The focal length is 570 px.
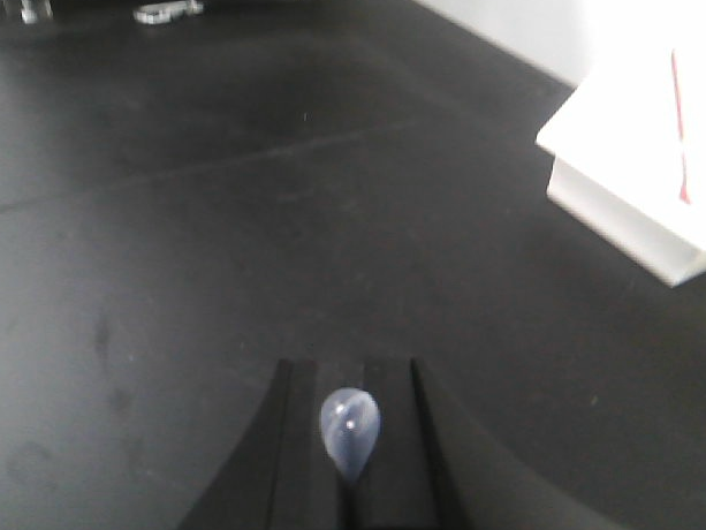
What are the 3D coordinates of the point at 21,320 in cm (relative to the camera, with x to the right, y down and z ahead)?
(-19.9, 3.3, 34.4)

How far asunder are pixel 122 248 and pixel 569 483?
322 millimetres

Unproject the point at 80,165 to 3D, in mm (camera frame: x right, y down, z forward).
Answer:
(-229, -84, 478)

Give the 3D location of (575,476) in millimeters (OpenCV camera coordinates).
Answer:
(119, 114, 313)

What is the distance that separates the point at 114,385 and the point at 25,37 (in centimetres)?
54.4

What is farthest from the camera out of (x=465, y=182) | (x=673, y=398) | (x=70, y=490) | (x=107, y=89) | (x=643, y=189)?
(x=107, y=89)

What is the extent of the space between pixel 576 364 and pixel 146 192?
0.345 m

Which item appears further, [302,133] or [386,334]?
[302,133]

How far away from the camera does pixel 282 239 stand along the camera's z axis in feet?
1.430

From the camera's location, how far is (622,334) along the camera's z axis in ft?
1.304

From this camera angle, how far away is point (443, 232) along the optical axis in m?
0.465

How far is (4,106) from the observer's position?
540mm

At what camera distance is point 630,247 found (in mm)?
450

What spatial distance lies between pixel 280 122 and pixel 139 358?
313 millimetres

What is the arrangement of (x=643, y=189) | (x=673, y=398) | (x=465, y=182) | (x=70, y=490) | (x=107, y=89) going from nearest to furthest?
(x=70, y=490)
(x=673, y=398)
(x=643, y=189)
(x=465, y=182)
(x=107, y=89)

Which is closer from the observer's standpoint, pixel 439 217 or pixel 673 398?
pixel 673 398

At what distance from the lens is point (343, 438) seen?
90mm

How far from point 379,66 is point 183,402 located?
20.54 inches

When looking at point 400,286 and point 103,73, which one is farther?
point 103,73

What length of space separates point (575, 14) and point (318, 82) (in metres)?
0.311

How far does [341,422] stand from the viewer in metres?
0.093

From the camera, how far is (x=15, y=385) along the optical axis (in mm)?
310

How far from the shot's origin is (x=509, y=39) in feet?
2.493
